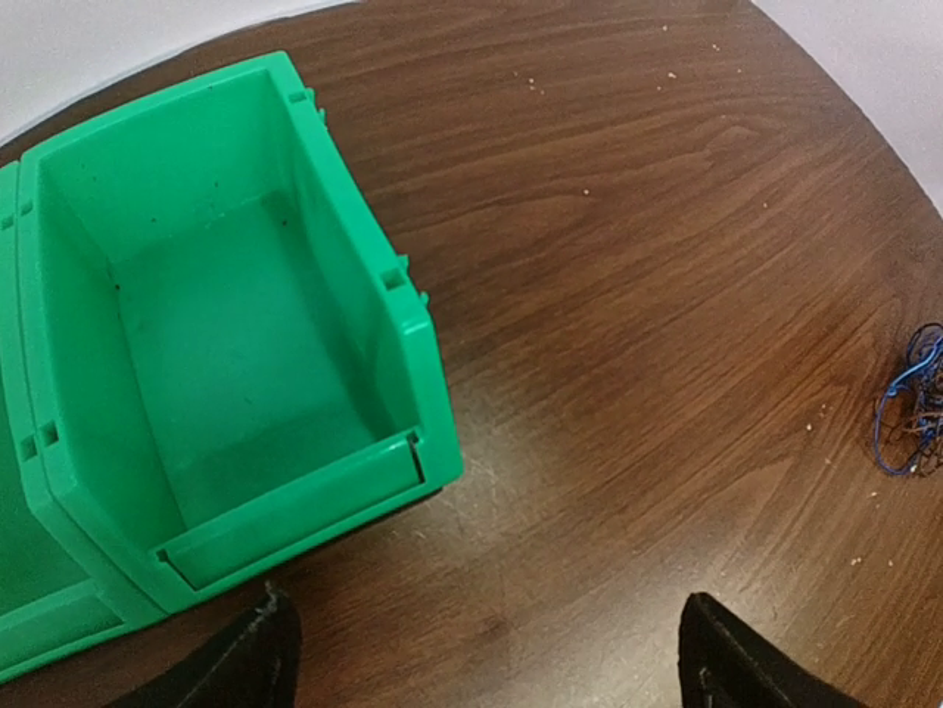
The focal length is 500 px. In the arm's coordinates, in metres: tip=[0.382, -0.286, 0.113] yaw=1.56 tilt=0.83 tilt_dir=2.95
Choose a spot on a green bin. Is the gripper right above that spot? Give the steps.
Green bin: pixel (224, 376)
Spot straight below the gripper: (440, 595)
Error right in the image: about -0.097 m
Error up in the image: about 0.084 m
Image right, in the arm's axes = (cos(yaw), sin(yaw)) = (cos(1.56), sin(1.56)) = (0.011, 1.000)
Image up, in the arm's axes = (-sin(yaw), cos(yaw)) = (-1.000, 0.011)
Move = error right * image right + error up * image up = -0.097 * (0.011, 1.000) + 0.084 * (-1.000, 0.011) = (-0.085, -0.096) m
Target = tip + move = (0.382, -0.286) + (-0.085, -0.096) = (0.297, -0.382) m
Distance to move = sqrt((-0.085)^2 + (-0.096)^2) = 0.128 m
Lined up (within 0.02 m)? 0.128 >= 0.02, so no
